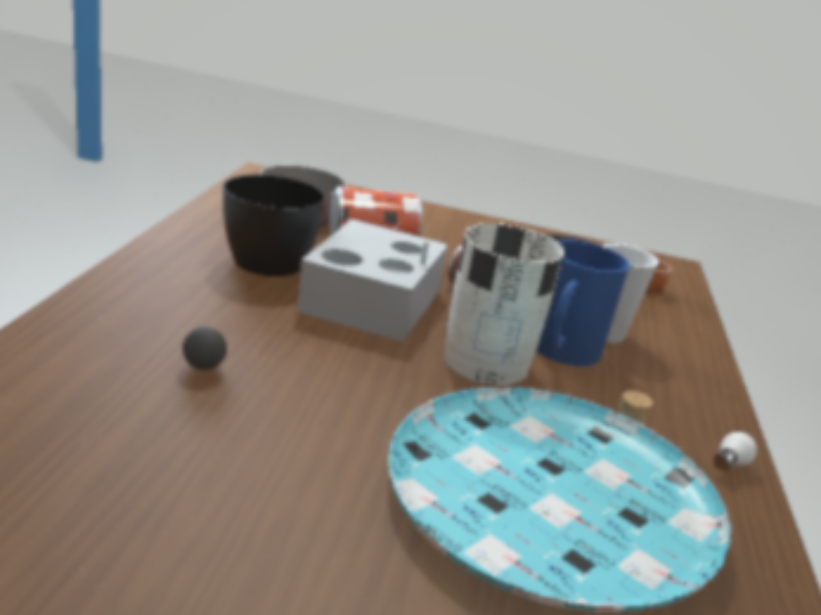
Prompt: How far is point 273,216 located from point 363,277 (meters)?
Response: 0.14 meters.

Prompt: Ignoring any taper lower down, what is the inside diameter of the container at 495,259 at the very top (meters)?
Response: 0.09 meters.

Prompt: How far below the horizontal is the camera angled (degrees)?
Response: 25°.

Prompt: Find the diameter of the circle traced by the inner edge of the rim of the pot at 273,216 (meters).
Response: 0.11 meters.

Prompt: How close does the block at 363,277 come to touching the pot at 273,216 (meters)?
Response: 0.02 meters.

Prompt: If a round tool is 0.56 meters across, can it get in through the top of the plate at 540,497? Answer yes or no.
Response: No.

